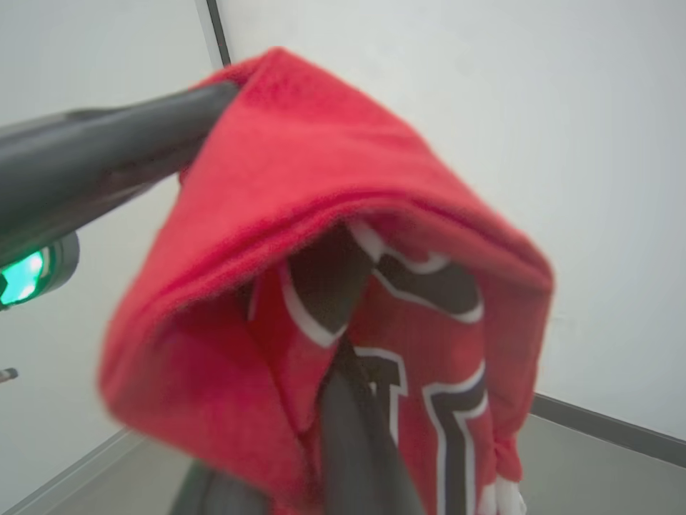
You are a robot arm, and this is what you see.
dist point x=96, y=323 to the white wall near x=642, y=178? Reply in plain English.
Measured in 3D, the distance from point x=96, y=323 to the white wall near x=642, y=178 is 35.3 in.
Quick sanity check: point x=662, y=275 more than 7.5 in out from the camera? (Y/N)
Y
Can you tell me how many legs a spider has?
A spider has eight legs.
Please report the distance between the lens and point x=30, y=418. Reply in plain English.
In this image, the depth of point x=30, y=418 is roughly 22.2 in.
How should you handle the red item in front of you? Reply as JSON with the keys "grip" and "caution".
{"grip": "pinch a fold firmly but gently", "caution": "move slowly so it doesn't snag or get pulled out of shape"}
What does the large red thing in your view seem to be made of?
Soft fabric
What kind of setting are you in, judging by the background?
A plain indoor room
